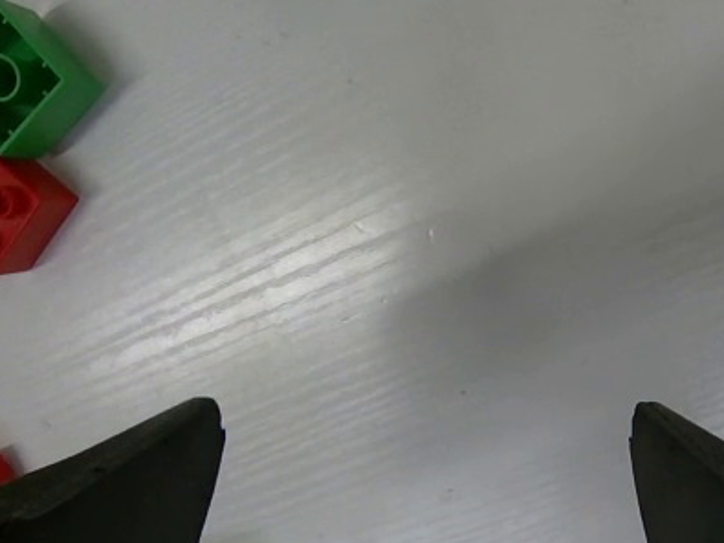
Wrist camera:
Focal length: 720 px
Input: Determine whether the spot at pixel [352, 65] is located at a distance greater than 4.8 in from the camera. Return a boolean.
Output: true
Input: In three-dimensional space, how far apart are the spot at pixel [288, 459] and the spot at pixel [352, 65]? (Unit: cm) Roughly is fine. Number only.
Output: 13
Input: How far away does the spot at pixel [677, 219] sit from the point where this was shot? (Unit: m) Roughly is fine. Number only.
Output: 0.20
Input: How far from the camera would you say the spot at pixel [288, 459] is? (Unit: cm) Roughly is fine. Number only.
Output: 24
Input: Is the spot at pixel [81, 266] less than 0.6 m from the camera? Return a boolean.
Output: true
